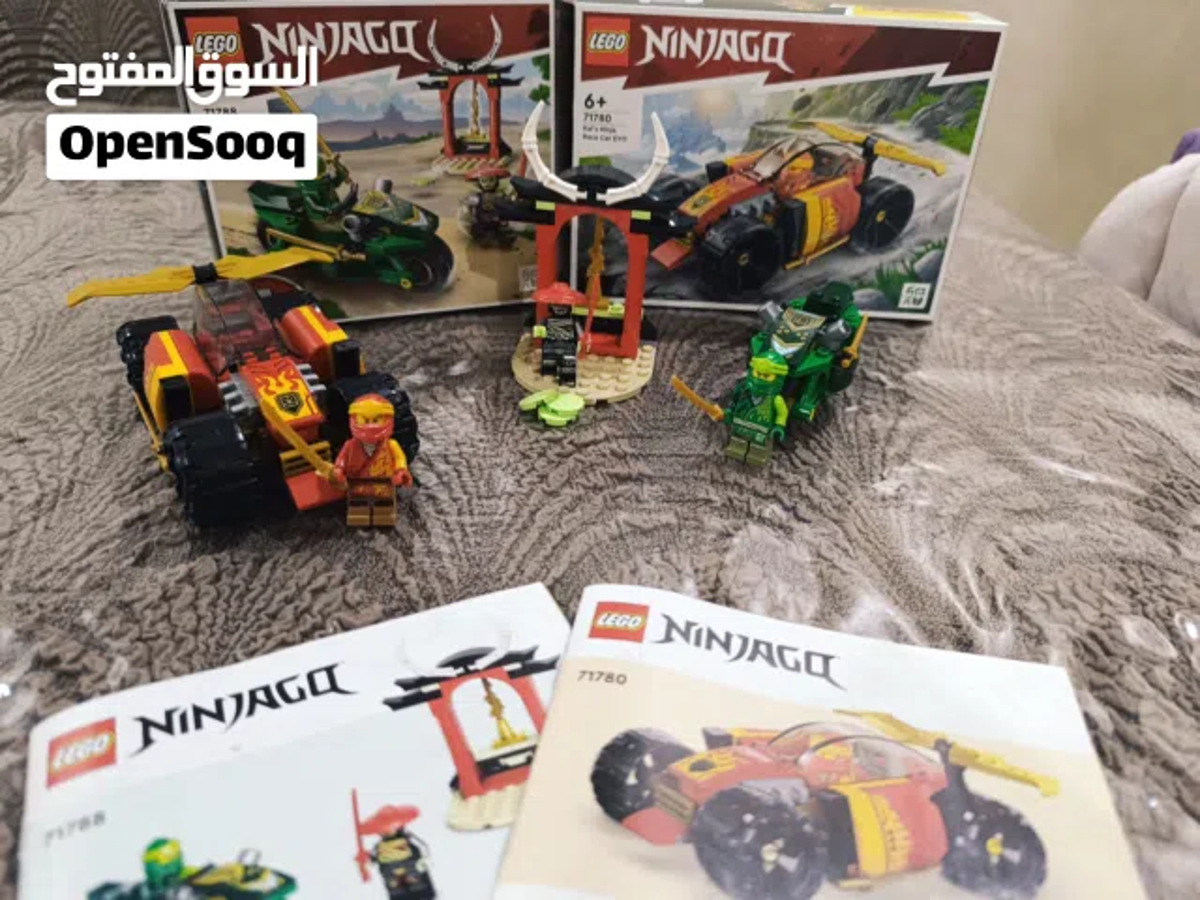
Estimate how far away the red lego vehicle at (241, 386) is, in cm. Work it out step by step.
Edges: (68, 294), (395, 520)
True size: about 14.2 cm
Size in pixels = sqrt((395 - 68)^2 + (520 - 294)^2) = 397 px
Focal length: about 830 px
Distance = focal length * true size / size in pixels = 830 * 14.2 / 397 = 29.7 cm
